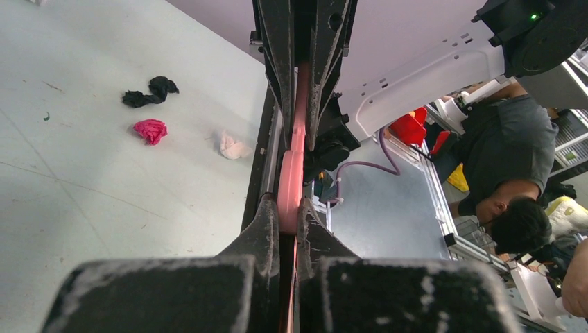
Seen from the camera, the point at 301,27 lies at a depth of 20 centimeters.
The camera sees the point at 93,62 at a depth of 40 centimeters.
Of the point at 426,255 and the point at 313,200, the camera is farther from the point at 426,255.
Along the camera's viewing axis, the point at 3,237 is 25 centimeters out.
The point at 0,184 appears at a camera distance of 27 centimeters.
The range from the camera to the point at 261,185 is 47 centimeters.
